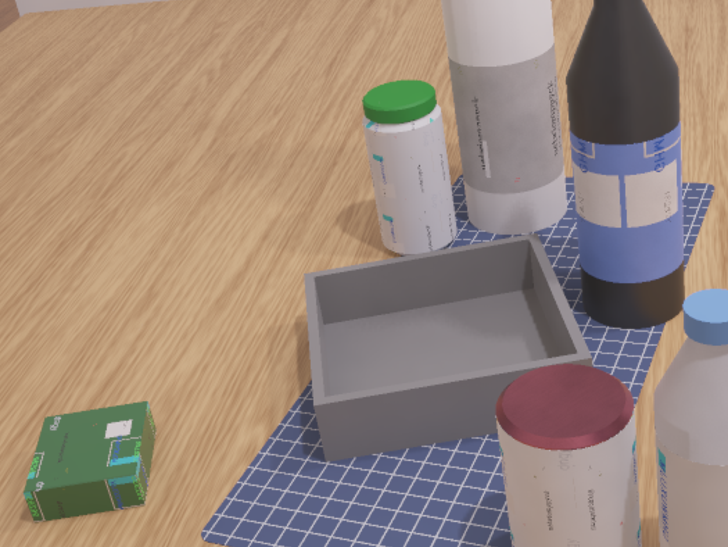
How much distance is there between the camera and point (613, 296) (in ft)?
2.893

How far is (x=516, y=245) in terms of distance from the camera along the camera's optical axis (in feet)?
3.063

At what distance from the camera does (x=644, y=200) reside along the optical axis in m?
0.836

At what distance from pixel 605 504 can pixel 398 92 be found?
0.449 m

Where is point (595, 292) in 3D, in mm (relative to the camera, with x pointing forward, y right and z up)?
(892, 171, -14)

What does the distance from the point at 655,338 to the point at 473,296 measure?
14.9 cm

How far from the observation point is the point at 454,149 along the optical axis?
1.209 m

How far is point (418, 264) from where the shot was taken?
0.935 meters

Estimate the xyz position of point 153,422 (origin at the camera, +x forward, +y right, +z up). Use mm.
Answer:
(866, -153, -108)

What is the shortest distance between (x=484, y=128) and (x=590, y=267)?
0.172 meters

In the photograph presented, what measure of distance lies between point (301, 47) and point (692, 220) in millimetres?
685

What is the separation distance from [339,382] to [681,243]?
0.269m

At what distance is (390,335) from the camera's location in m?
0.928

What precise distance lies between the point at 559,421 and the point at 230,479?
0.882 ft

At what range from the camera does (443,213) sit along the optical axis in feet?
3.330

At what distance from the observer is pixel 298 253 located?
3.517 feet

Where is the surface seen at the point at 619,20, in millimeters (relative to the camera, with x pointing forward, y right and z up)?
(791, 168, 166)

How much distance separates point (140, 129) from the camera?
1.388 m
